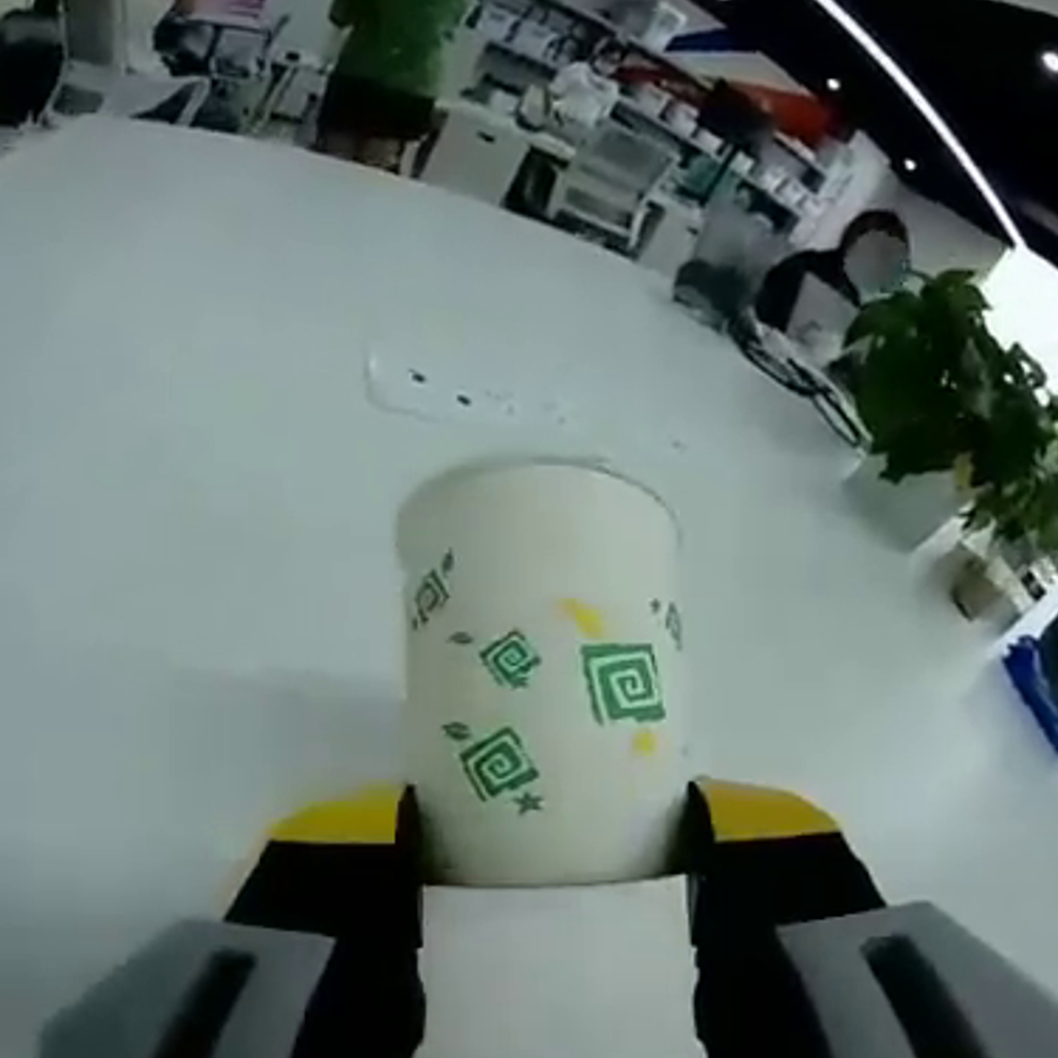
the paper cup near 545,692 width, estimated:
2.0 in
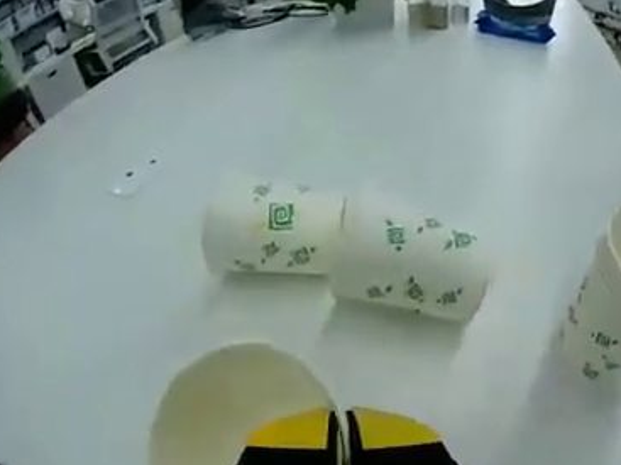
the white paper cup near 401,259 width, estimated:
2.1 in
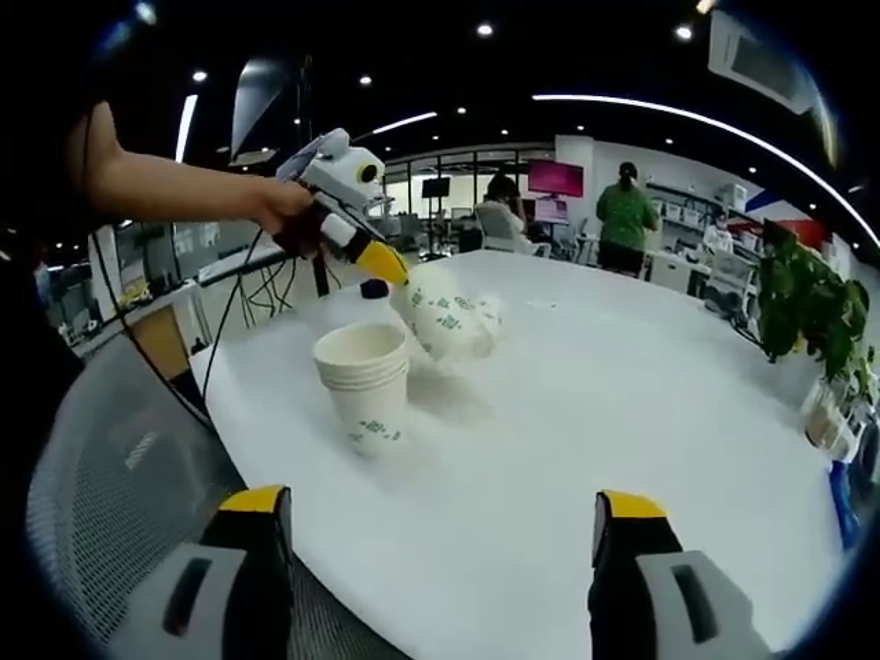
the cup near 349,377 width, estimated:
2.5 in
